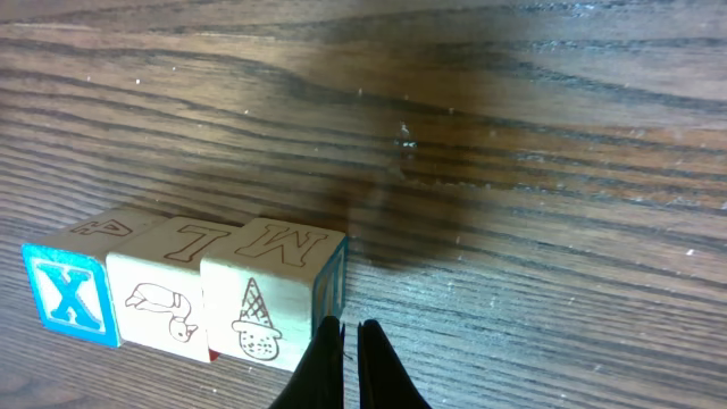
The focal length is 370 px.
Q: If I nudge the teal-lettered block at pixel (64, 257) away from the cream cube at pixel (274, 274), which way does it travel in the photo, right or left?
A: left
Q: Which way should a wrist camera swing, left or right, to re-center its view from the cream cube at pixel (274, 274) to the teal-lettered block at pixel (64, 257)?
A: left
